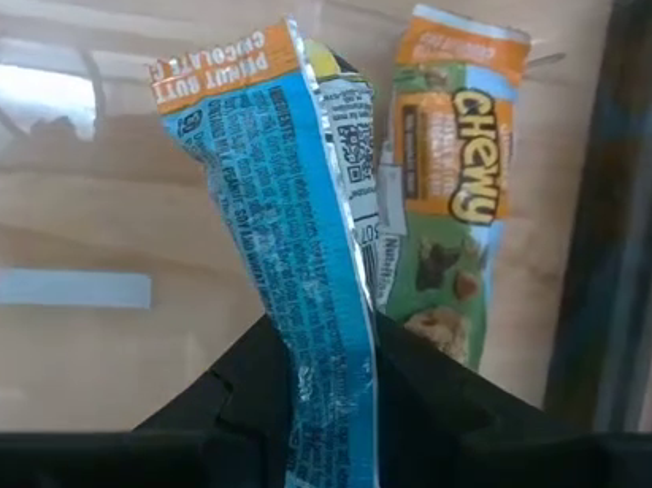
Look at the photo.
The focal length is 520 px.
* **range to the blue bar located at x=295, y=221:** 0.08 m.
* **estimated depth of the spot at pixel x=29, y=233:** 0.13 m.
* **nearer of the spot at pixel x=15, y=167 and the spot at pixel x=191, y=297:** The spot at pixel x=15, y=167.
